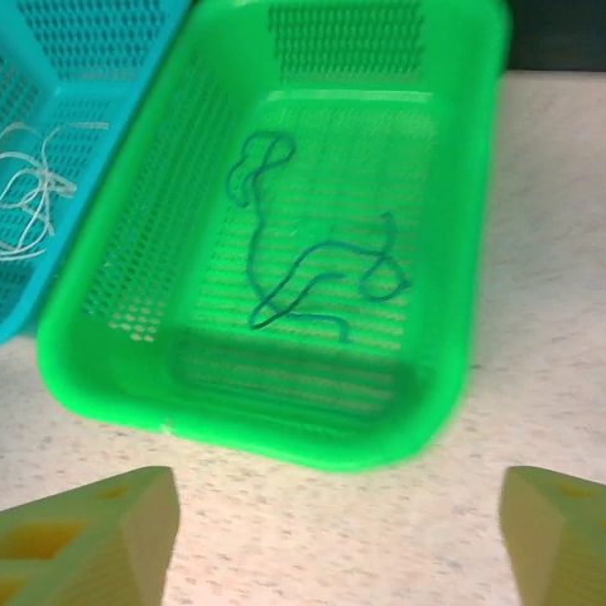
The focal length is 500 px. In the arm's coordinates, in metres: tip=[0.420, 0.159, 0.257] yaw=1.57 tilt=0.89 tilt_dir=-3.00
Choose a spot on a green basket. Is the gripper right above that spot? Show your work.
Green basket: at (467, 304)
Spot straight below the gripper: (406, 518)
Error right in the picture ≈ 0.045 m
Error up in the picture ≈ 0.104 m
Picture right, in the arm's axes = (cos(yaw), sin(yaw)) = (cos(1.57), sin(1.57)) = (0.001, 1.000)
Picture up, in the arm's axes = (-sin(yaw), cos(yaw)) = (-1.000, 0.001)
Move = error right × picture right + error up × picture up = 0.045 × (0.001, 1.000) + 0.104 × (-1.000, 0.001) = (-0.104, 0.045) m
New position = tip + move = (0.420, 0.159) + (-0.104, 0.045) = (0.316, 0.204) m
Length of the move = √((-0.104)² + 0.045²) = 0.113 m
Lined up (within 0.02 m)? 0.113 ≥ 0.02, so no
